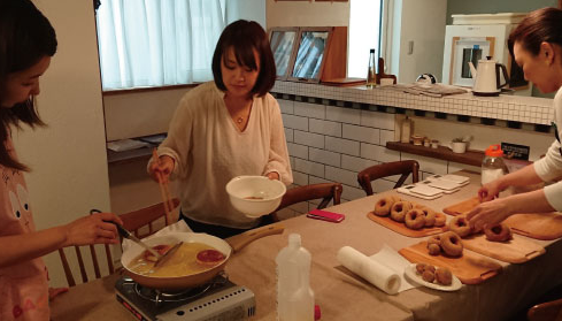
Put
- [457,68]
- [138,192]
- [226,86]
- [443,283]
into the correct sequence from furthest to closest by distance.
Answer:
[457,68], [138,192], [226,86], [443,283]

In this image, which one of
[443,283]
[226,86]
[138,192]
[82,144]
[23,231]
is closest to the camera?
[23,231]

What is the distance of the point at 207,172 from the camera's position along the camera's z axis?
2.06 meters

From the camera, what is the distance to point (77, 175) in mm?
2430

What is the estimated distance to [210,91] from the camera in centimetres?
207

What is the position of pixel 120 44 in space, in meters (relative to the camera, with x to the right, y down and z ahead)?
(-1.11, -0.80, 3.52)

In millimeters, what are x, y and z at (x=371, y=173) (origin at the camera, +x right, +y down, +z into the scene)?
(437, 60, 2524)

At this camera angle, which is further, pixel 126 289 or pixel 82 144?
pixel 82 144

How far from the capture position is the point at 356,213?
209cm

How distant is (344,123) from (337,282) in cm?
182

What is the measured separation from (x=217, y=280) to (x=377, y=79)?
2062 millimetres

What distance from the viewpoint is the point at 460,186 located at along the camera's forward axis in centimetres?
240

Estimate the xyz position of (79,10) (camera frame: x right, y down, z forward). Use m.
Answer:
(-0.90, -0.67, 2.30)

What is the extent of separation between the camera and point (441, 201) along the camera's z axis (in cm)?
222

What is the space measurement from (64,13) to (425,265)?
71.8 inches

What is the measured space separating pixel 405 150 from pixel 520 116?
63 centimetres

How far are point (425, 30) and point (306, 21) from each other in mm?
2119

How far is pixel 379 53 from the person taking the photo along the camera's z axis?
5471 millimetres

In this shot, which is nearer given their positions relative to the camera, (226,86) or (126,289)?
(126,289)

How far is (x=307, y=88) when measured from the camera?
3.39 m

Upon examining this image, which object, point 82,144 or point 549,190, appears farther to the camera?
point 82,144

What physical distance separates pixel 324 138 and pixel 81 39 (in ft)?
5.39

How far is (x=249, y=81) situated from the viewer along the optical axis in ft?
6.57
